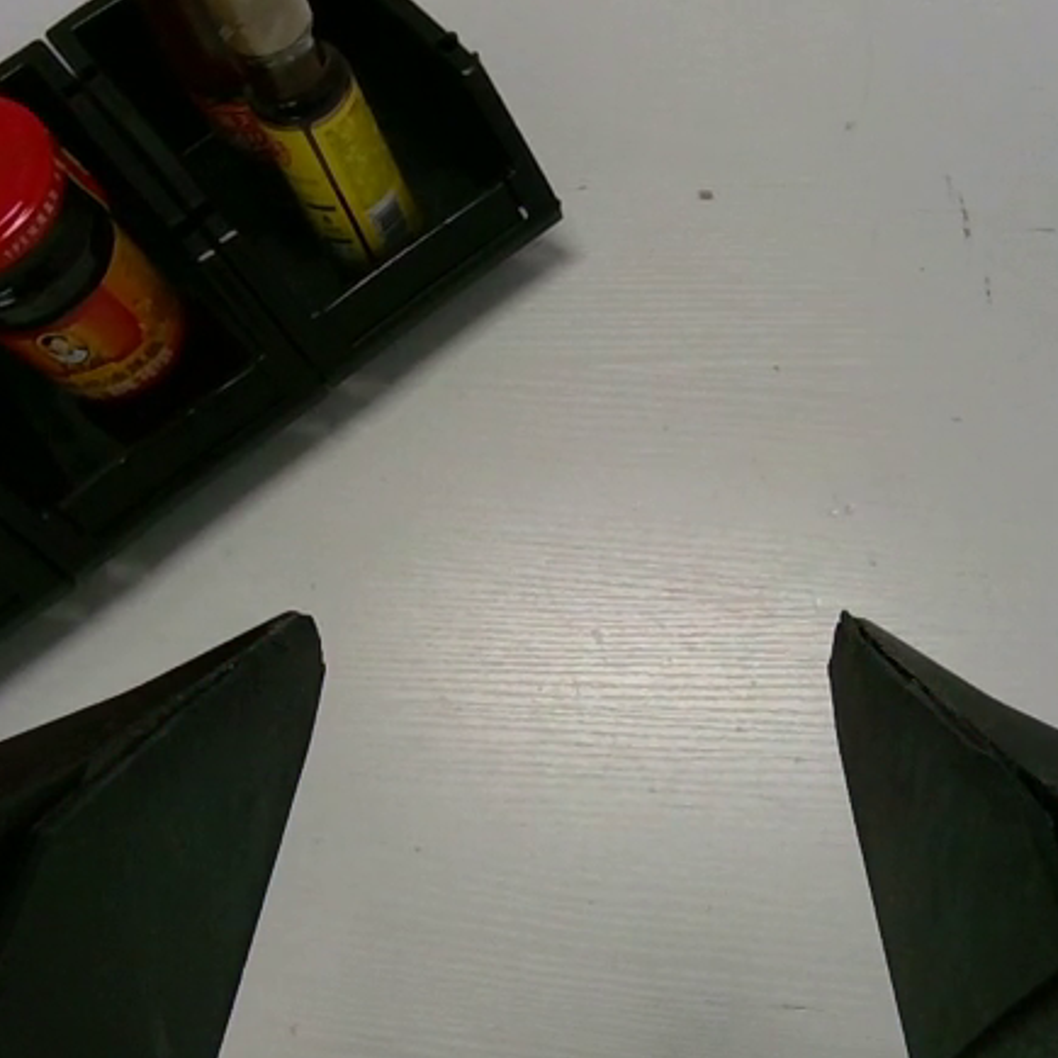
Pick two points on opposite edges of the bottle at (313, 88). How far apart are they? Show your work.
Actual span ~ 3.6 cm
Opposite edges: (258, 115), (352, 70)
Span in pixels = sqrt((352 - 258)**2 + (115 - 70)**2) = 104 px
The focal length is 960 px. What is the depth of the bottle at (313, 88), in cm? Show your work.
Depth = focal length * actual span / span in pixels = 960 * 3.6 / 104 = 33.2 cm
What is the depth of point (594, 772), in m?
0.35
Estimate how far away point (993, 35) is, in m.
0.44
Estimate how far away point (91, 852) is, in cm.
8.5
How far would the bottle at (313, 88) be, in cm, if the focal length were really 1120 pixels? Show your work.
Depth = focal length * actual span / span in pixels = 1120 * 3.6 / 104 = 38.8 cm
